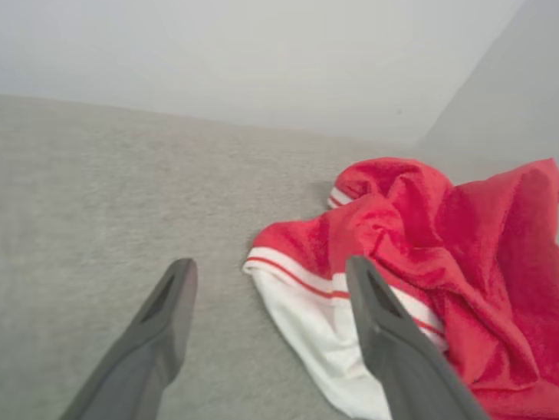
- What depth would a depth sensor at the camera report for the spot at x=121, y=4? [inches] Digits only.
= 16.7
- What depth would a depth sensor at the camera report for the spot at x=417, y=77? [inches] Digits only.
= 26.0
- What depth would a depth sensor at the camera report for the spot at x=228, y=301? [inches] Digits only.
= 8.3
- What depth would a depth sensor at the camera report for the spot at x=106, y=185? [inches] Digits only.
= 9.6
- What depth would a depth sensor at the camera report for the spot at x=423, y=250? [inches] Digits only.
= 9.2
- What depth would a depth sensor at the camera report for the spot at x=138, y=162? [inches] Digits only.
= 10.7
